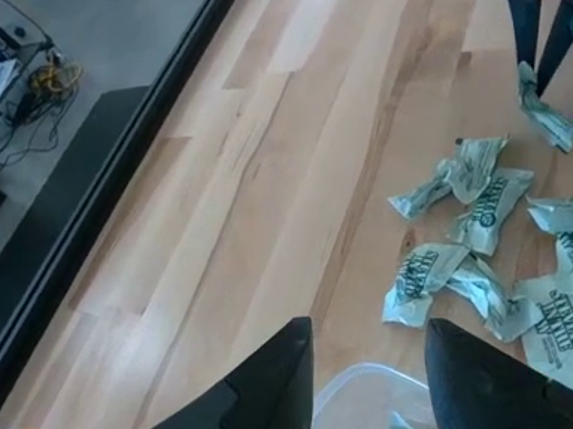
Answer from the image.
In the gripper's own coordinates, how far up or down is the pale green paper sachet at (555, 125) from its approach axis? Up: 3.2 centimetres
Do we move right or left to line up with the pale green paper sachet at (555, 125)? Right
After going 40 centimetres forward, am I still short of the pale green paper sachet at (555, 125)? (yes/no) No
